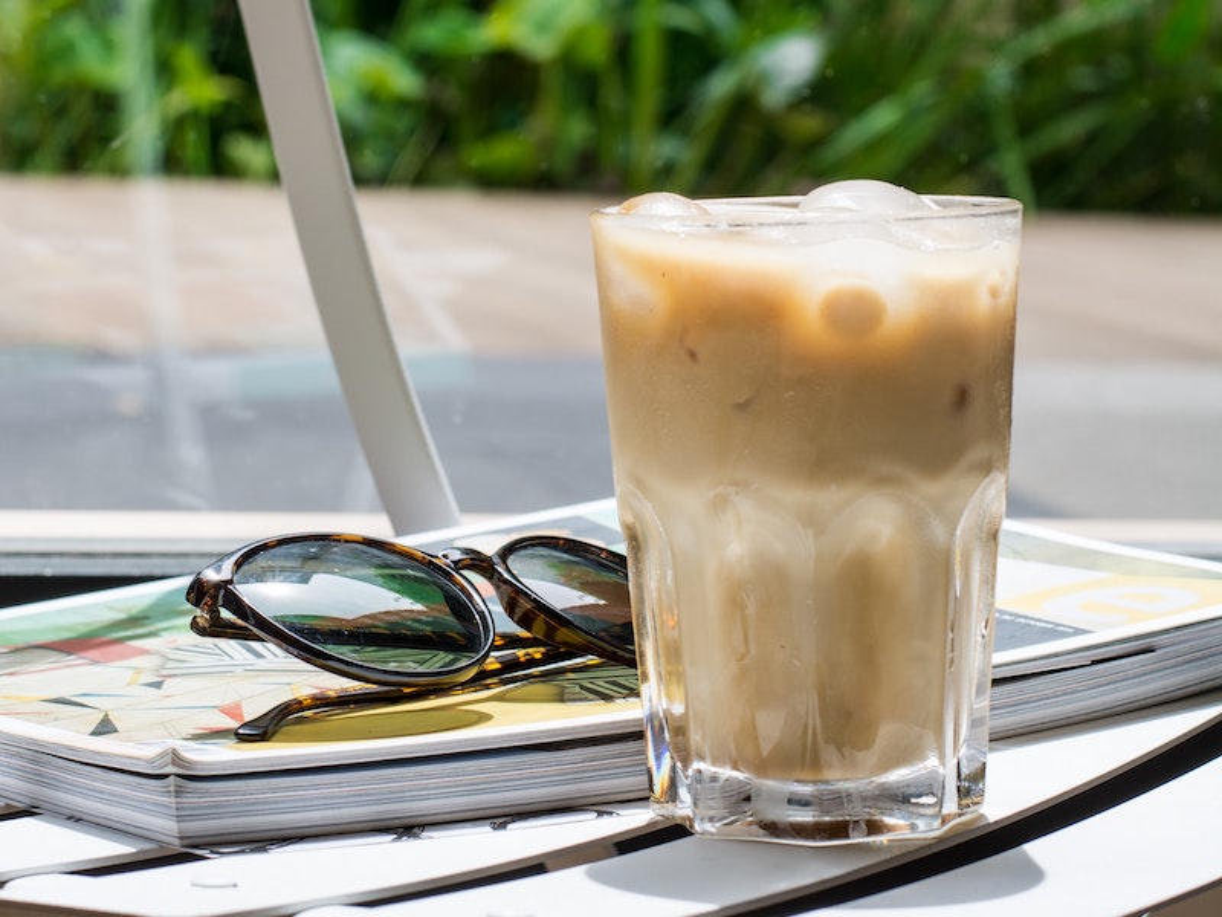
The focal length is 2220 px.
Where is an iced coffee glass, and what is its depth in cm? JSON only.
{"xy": [813, 499], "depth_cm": 41.6}
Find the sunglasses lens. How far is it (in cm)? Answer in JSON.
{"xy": [365, 604], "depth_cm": 47.8}
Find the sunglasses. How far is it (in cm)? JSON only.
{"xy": [416, 613], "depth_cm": 48.0}
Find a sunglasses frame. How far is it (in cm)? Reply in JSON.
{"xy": [437, 566], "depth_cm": 48.8}
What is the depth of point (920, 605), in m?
0.43
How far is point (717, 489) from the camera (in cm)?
42.2
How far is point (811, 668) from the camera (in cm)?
41.9
